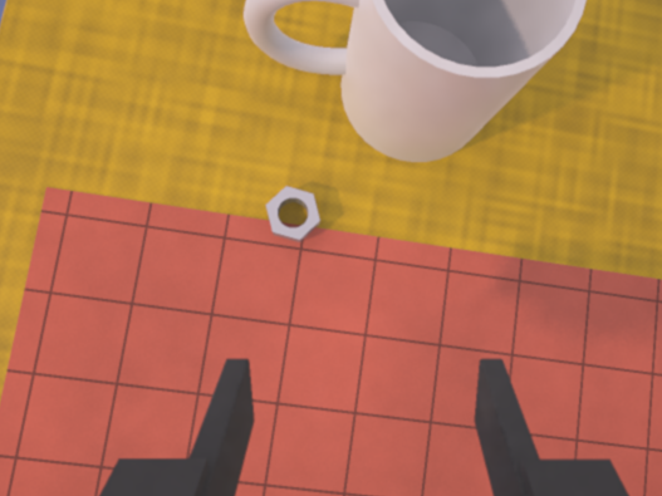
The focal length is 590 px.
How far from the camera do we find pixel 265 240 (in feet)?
0.806

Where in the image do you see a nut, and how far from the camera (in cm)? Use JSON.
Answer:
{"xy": [287, 199], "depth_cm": 23.8}

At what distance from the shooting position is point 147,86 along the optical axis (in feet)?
0.823

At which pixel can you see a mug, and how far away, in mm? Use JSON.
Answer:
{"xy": [445, 1], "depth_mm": 237}

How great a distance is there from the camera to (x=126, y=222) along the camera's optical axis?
243 millimetres

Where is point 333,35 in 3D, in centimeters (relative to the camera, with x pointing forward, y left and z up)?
(25.8, -0.1, 9.3)

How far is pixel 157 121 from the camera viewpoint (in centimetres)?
24.9

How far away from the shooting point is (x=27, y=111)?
0.247 m

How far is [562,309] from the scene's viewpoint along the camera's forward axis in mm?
249

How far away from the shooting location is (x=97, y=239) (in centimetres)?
24.2

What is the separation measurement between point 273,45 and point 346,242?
0.271 feet

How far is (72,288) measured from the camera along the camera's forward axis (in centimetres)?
24.0

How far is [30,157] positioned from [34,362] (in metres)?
0.081

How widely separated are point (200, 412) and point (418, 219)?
118mm

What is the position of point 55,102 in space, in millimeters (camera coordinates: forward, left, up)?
(248, 112, 60)

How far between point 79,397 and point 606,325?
21.6 centimetres
